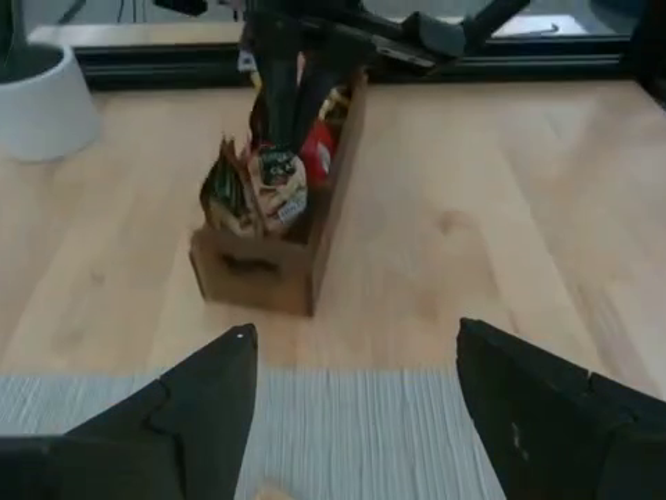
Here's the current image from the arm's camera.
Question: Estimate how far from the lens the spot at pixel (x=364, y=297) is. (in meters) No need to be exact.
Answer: ~0.31 m

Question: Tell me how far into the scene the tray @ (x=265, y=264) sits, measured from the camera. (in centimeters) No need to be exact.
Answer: ~27 cm

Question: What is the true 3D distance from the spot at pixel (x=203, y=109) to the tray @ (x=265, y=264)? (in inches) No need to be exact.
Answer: ~11 in

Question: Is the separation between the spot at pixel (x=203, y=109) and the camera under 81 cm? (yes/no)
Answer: yes

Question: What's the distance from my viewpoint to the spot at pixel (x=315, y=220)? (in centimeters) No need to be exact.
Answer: ~28 cm

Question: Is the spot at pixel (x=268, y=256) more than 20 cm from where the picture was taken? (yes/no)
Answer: yes

